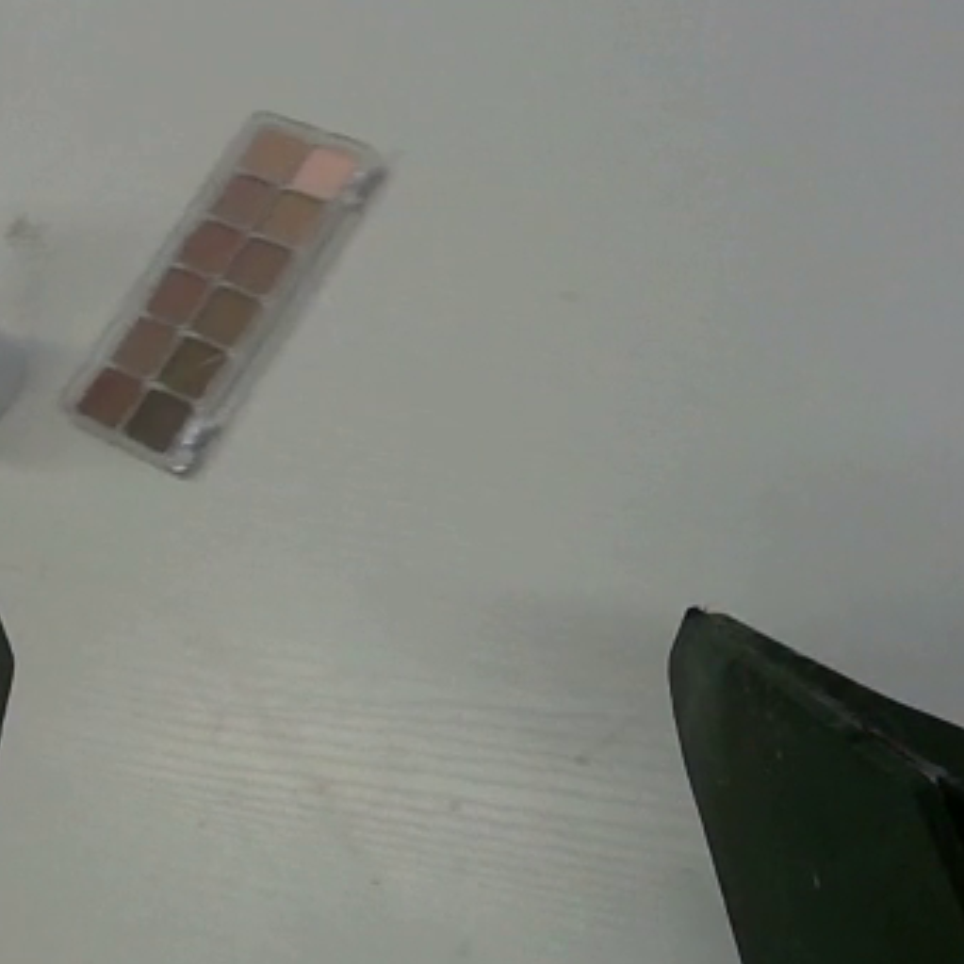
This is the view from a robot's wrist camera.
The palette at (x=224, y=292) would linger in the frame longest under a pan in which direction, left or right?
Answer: left
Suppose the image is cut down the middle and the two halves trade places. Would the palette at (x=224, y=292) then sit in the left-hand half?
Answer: no
